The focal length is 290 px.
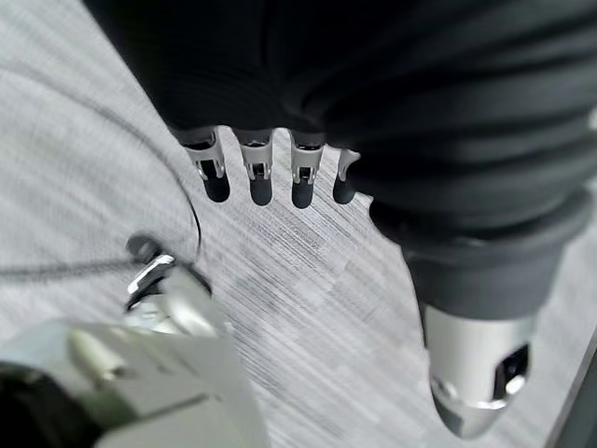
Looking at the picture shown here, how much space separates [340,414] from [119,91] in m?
0.87

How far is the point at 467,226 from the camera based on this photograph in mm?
66

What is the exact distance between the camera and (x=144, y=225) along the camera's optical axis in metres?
0.59

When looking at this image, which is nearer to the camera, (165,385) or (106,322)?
(165,385)

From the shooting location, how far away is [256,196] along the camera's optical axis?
0.813ft

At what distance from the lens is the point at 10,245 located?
53.0 cm

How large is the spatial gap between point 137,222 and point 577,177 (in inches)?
25.82

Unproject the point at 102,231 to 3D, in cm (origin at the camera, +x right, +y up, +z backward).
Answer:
(-39.5, 1.9, -57.1)

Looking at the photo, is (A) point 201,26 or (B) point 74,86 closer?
(A) point 201,26

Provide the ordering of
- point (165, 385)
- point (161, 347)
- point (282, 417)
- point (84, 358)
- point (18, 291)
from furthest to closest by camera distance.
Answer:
point (282, 417) > point (18, 291) > point (161, 347) > point (165, 385) > point (84, 358)

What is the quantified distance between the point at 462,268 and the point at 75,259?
686 mm

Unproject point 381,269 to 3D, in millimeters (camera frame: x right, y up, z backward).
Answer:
(196, -73, -751)

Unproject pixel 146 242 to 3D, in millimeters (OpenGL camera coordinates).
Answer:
(-319, -3, -591)

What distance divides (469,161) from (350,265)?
2.221ft

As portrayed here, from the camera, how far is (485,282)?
0.07m

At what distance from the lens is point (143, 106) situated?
1.918 feet

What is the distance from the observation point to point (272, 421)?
2.217ft

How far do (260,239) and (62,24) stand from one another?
1.801 feet

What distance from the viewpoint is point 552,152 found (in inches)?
2.21

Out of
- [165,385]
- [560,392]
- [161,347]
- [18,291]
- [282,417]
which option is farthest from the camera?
[560,392]

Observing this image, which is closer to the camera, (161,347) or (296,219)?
(161,347)

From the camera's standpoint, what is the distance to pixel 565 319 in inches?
37.97

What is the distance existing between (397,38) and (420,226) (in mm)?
40
